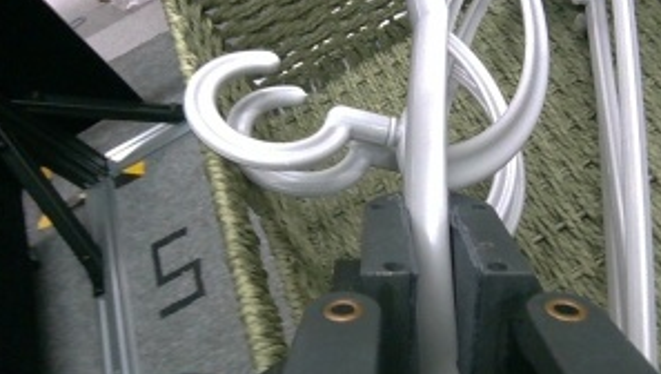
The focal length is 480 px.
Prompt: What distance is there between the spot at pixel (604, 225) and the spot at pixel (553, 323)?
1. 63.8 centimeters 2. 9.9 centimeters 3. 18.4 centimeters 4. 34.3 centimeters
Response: 3. 18.4 centimeters

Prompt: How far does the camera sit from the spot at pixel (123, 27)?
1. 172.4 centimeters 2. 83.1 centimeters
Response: 1. 172.4 centimeters

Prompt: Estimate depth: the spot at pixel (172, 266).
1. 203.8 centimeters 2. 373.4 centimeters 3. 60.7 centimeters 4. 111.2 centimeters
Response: 4. 111.2 centimeters

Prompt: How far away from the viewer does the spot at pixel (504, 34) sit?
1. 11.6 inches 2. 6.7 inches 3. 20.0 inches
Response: 1. 11.6 inches

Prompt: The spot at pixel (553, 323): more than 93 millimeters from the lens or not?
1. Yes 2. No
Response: 2. No

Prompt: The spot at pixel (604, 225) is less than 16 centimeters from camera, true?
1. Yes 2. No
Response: 2. No

